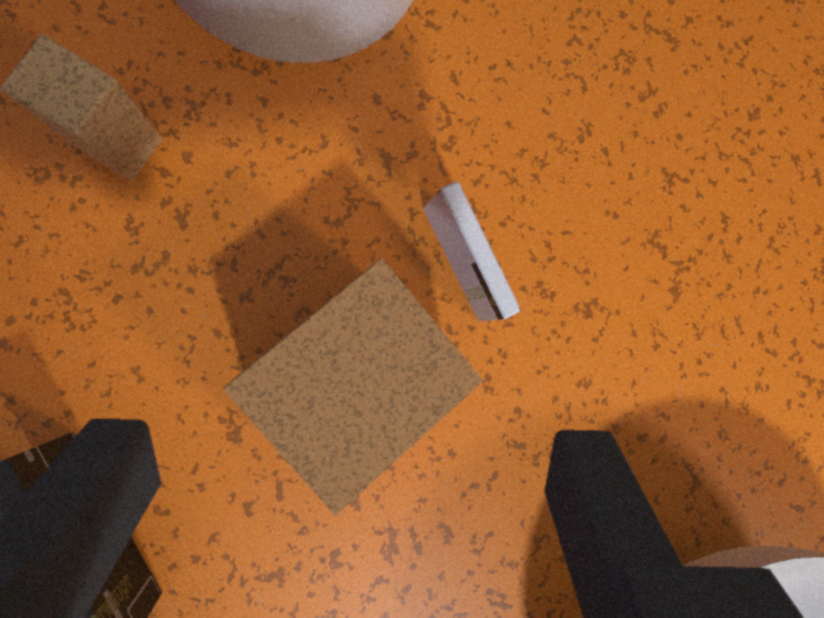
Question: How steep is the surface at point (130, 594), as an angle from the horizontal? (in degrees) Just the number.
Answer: 90

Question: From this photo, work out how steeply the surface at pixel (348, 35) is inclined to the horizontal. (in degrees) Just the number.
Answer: 89

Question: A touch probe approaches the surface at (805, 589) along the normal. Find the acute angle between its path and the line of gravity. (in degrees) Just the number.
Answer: 52

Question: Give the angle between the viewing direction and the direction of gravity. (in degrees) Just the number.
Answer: 11

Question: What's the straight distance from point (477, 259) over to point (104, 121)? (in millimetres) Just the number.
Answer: 137

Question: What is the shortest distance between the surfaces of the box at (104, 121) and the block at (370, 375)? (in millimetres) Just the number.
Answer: 89

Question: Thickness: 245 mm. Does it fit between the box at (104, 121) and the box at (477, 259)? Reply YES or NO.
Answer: NO.

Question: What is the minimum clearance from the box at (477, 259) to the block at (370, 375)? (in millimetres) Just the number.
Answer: 25

